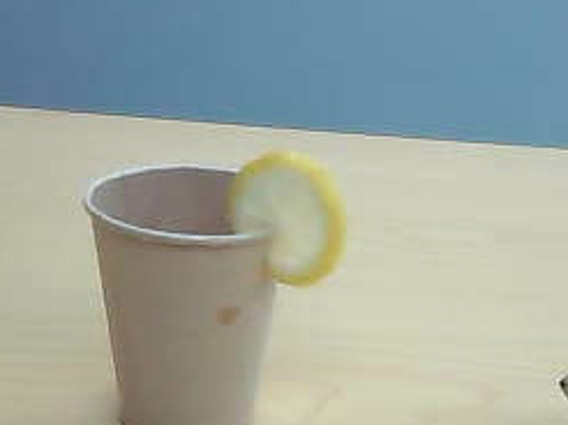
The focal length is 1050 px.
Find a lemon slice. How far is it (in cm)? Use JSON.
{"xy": [282, 192], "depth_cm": 35.9}
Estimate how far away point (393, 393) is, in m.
0.455
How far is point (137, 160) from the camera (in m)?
0.686
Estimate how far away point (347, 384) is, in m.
0.460
